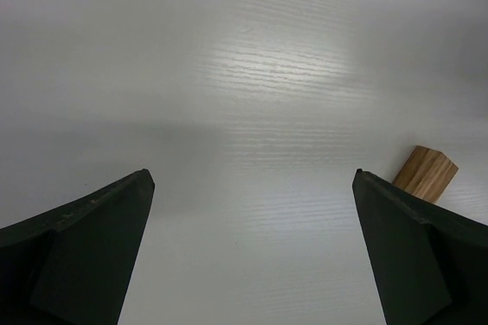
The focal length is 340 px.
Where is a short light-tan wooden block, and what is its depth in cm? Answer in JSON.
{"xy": [426, 170], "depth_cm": 30.2}
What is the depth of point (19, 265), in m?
0.07
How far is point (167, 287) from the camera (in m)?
0.27
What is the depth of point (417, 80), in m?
0.31
